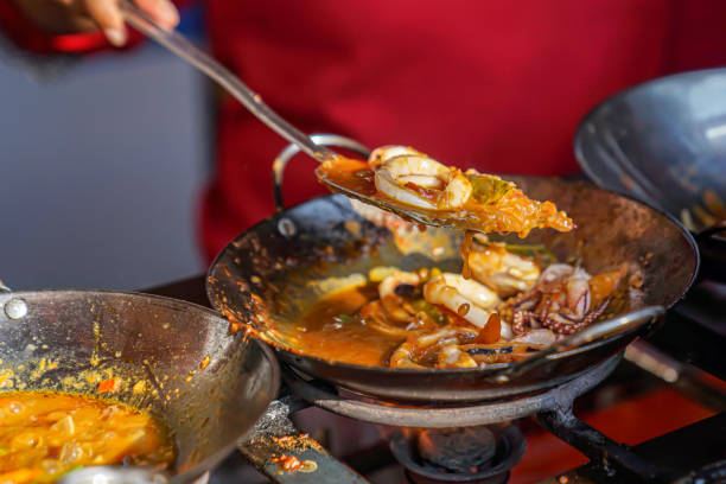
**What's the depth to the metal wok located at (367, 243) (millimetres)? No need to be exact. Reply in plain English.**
The distance from the camera to the metal wok located at (367, 243) is 757 mm.

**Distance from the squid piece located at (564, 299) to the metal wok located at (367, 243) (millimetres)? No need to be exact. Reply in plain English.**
The squid piece located at (564, 299) lies at a distance from the metal wok located at (367, 243) of about 141 mm.

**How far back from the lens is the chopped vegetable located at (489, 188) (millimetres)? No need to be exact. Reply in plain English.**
The camera depth at the chopped vegetable located at (489, 188) is 655 mm.

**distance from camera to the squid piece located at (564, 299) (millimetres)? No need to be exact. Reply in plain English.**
In this image, the depth of the squid piece located at (564, 299) is roughly 676 mm.

